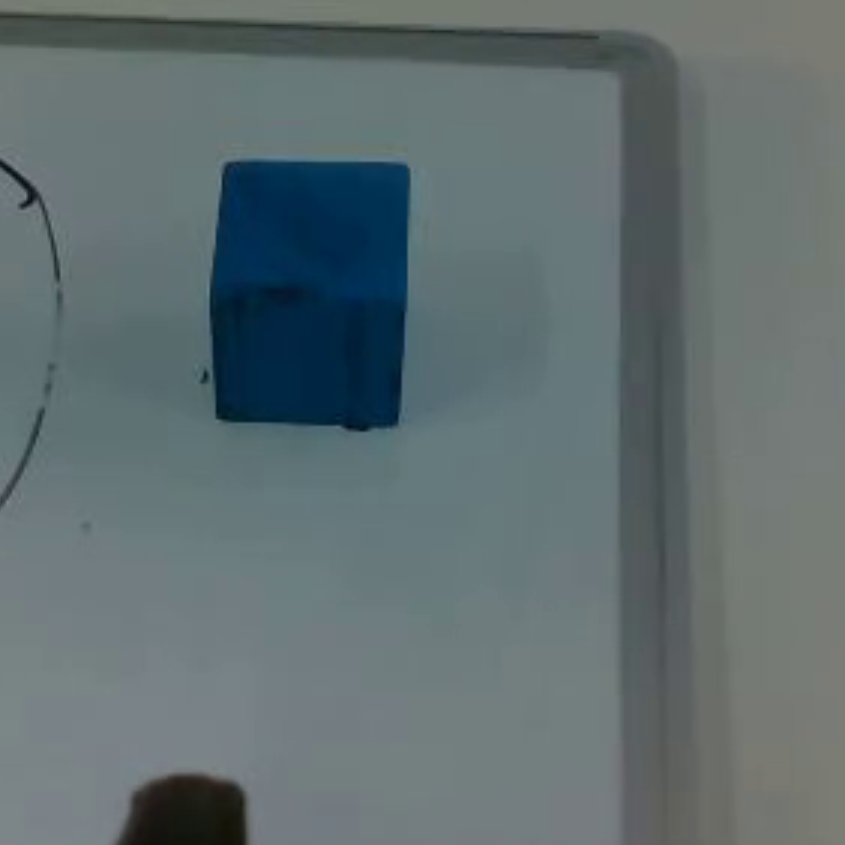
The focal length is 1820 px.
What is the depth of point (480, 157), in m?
0.536
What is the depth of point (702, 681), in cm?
41.9
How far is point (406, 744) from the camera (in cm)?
41.1
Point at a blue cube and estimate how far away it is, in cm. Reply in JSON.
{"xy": [307, 298], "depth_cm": 43.6}
